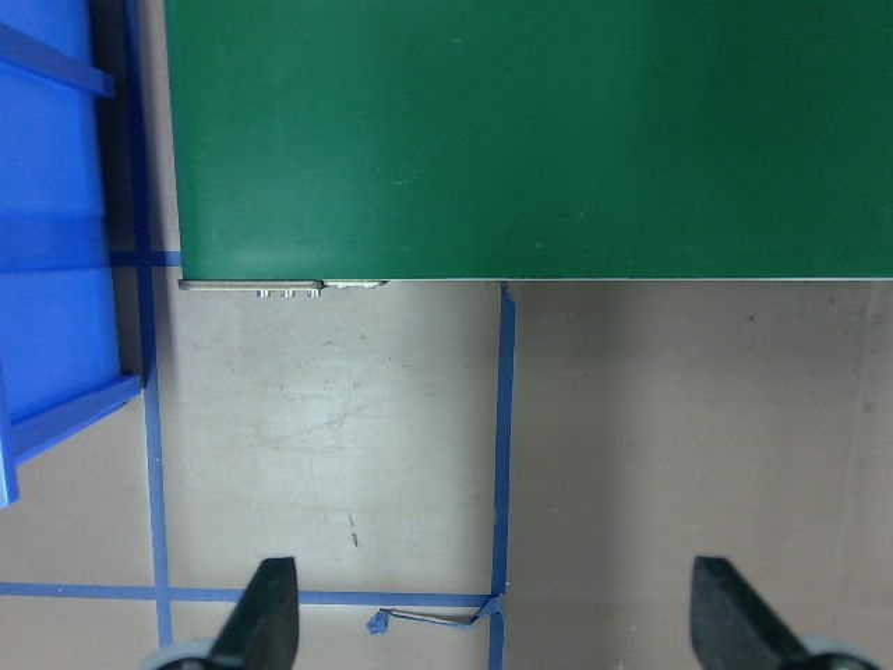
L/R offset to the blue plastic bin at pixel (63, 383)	23.3 centimeters to the left
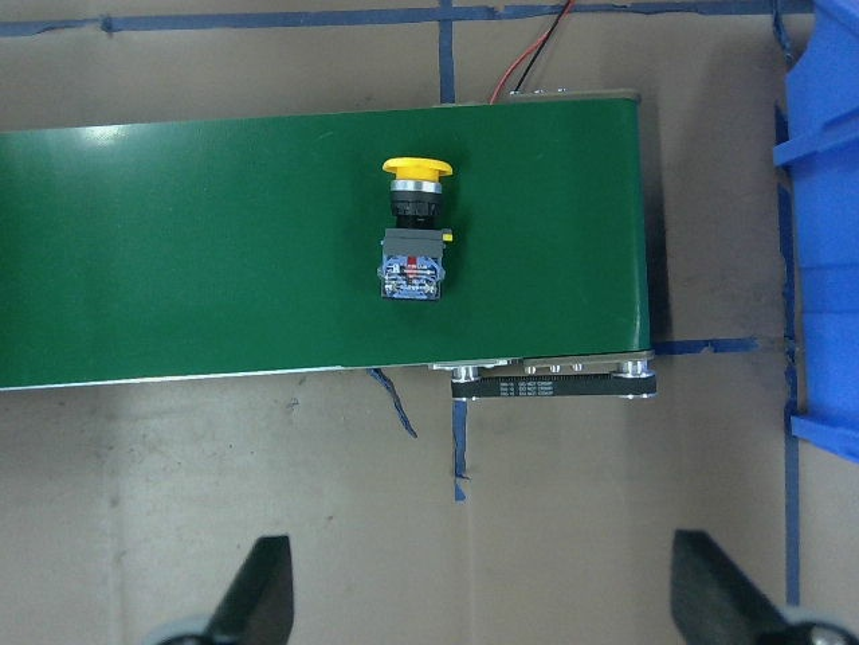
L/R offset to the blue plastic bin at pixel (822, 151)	22.9 centimeters to the right
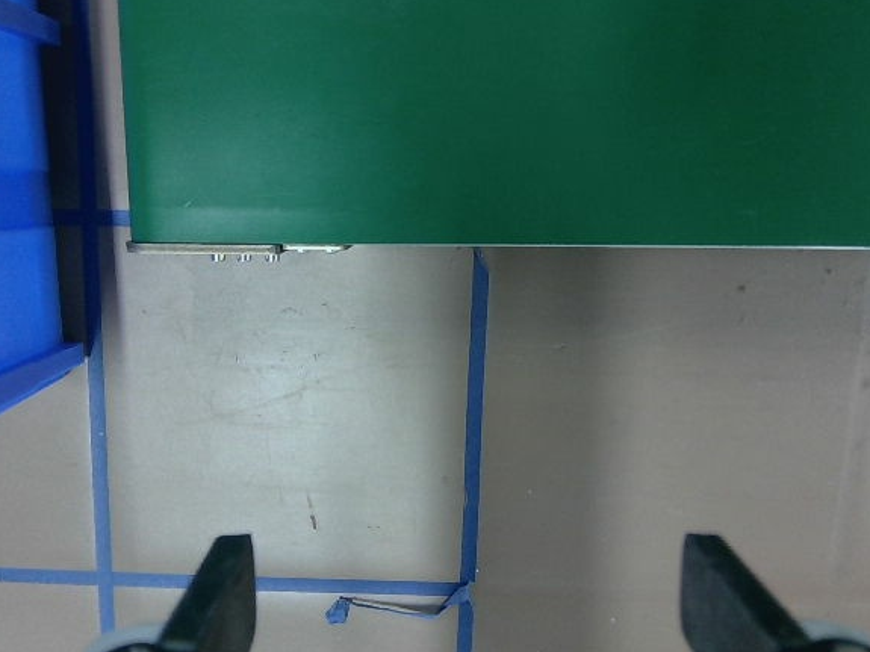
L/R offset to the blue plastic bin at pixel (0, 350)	23.4 centimeters to the left
